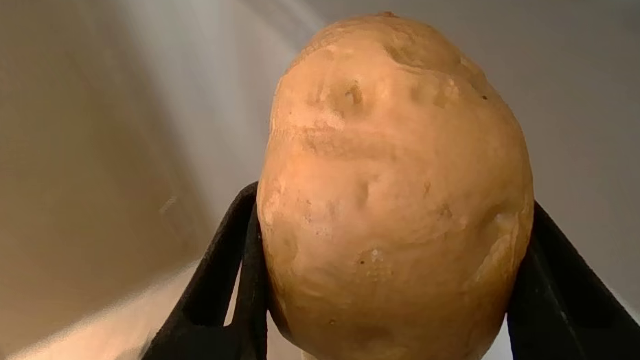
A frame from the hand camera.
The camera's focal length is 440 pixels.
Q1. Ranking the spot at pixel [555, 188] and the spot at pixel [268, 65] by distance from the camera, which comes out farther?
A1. the spot at pixel [268, 65]

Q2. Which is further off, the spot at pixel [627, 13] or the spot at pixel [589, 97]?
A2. the spot at pixel [627, 13]

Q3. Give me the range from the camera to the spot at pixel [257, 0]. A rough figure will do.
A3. approximately 458mm

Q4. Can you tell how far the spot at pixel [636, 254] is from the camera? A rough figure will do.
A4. approximately 238mm

